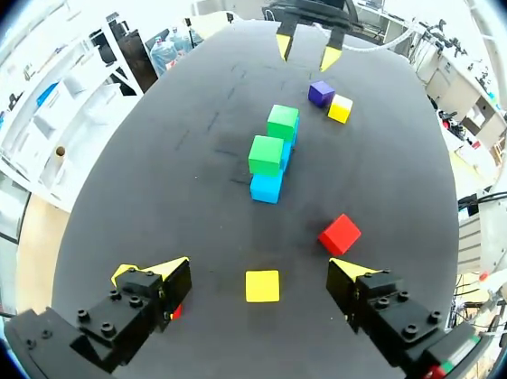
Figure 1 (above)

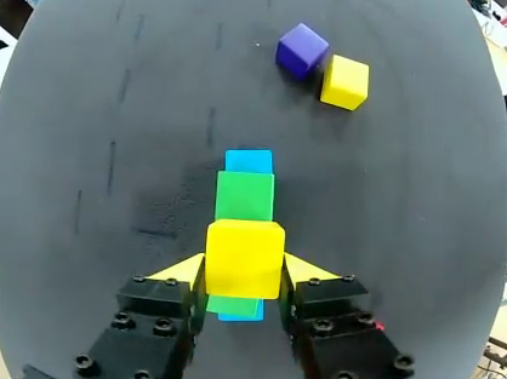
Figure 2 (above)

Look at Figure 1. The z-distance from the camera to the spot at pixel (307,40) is 0.417 m.
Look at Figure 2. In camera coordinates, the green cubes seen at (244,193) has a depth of 0.134 m.
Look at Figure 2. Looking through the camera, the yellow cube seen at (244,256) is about 0.101 m away.
